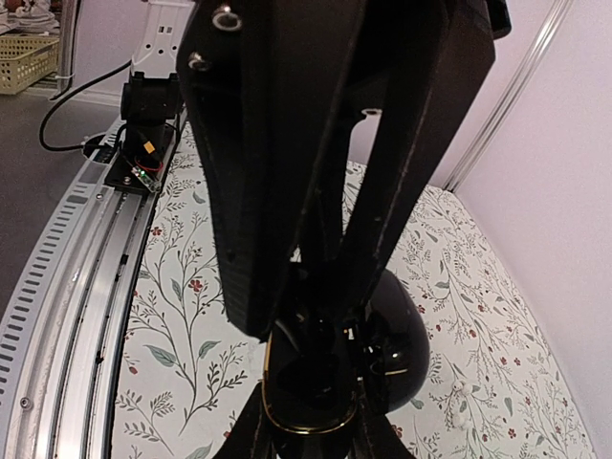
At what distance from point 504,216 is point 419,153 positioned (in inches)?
31.06

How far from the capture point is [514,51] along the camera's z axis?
0.627 meters

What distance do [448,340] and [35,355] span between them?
0.497 meters

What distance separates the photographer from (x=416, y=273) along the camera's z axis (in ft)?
1.671

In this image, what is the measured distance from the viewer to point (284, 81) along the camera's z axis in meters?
0.044

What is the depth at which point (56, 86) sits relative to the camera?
20.40 inches

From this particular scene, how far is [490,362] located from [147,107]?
0.613 meters

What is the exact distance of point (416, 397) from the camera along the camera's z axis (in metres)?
0.333

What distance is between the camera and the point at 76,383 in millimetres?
213

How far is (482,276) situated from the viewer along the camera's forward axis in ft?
1.914

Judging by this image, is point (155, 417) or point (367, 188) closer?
point (367, 188)

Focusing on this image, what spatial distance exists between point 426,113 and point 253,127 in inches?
1.25

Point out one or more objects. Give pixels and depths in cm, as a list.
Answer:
- black charging case (307, 397): 6.6 cm
- open lid (397, 346): 6.7 cm

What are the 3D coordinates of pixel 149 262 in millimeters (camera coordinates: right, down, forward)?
(-179, 40, 340)

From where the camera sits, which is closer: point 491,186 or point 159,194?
point 159,194

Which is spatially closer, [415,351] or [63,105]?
[415,351]

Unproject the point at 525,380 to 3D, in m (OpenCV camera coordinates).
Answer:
(0.356, 0.249, 0.409)

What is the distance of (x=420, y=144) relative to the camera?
0.191 ft
